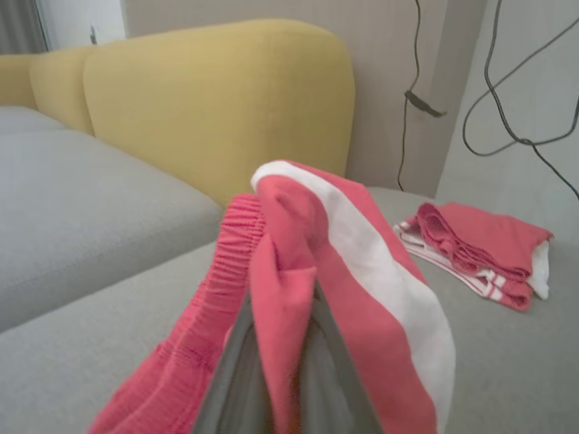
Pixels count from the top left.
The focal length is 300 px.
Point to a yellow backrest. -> 217,102
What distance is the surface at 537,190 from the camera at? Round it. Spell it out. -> seventy centimetres
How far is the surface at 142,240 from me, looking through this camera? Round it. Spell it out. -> forty-nine centimetres
